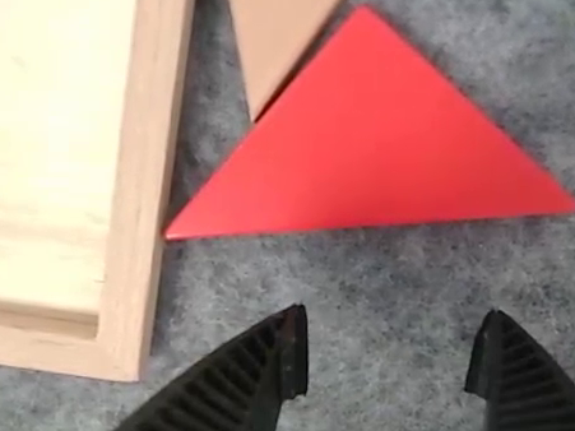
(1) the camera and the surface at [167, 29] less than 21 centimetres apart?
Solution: Yes.
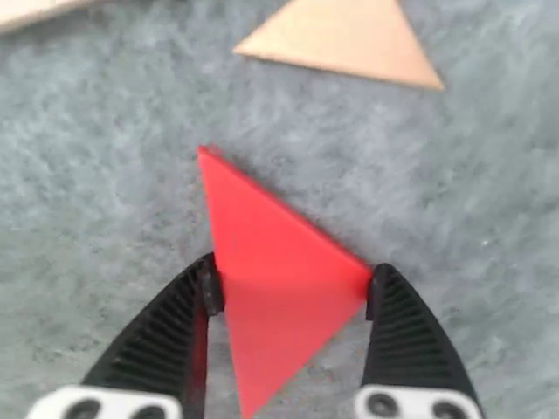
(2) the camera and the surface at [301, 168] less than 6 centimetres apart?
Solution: No.
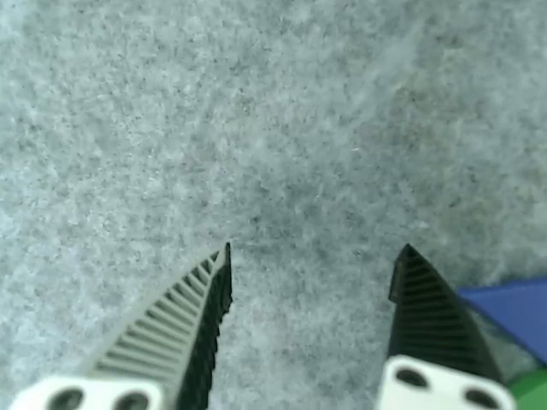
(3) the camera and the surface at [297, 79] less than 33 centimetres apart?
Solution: Yes.
